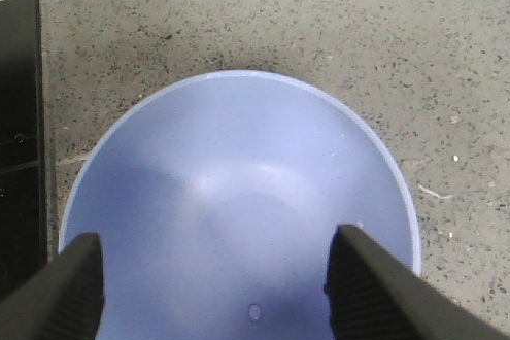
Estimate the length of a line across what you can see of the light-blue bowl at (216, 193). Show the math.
Physical span ≈ 15.1 cm
Edges: (62, 228), (417, 228)
Span in pixels = 417 - 62 = 355 px
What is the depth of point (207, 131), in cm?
26.7
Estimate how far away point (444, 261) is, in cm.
25.3
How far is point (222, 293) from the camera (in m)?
0.26
